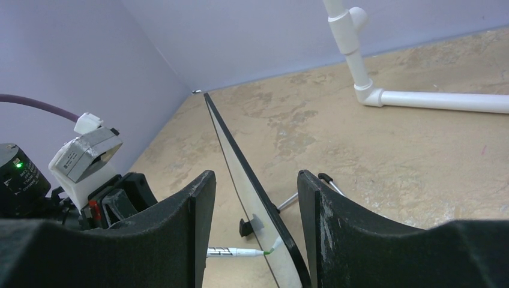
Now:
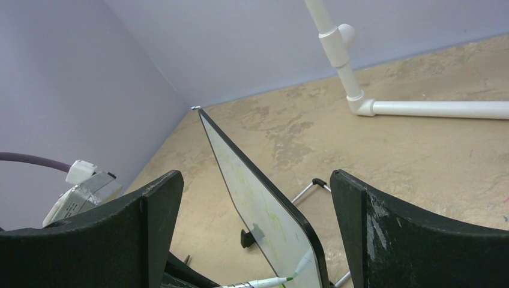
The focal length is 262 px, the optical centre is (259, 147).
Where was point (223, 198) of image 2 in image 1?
[223, 187]
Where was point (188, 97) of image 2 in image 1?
[188, 80]
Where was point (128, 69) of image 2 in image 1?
[126, 50]
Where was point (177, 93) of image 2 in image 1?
[178, 76]
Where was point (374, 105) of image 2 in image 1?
[383, 96]
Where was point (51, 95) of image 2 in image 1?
[47, 76]
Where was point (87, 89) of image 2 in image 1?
[84, 69]
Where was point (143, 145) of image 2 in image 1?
[142, 129]
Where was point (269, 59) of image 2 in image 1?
[273, 42]
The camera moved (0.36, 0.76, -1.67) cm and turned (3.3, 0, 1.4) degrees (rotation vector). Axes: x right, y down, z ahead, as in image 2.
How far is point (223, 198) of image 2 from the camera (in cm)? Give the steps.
Match in image 1: (223, 187)
Lens distortion: small
Without the rotation = (223, 187) rotated by (-3.3, 0, -1.4) degrees = (224, 203)
Shift in y = 203 − 198 = 5 px, too small to triangulate
Depth by eye ≈ 56.2 cm
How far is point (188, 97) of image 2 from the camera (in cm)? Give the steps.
Match in image 1: (188, 80)
Lens distortion: small
Without the rotation = (188, 80) rotated by (-3.3, 0, -1.4) degrees = (187, 98)
Shift in x = 187 − 188 = -1 px, too small to triangulate
Depth by eye ≈ 105.2 cm
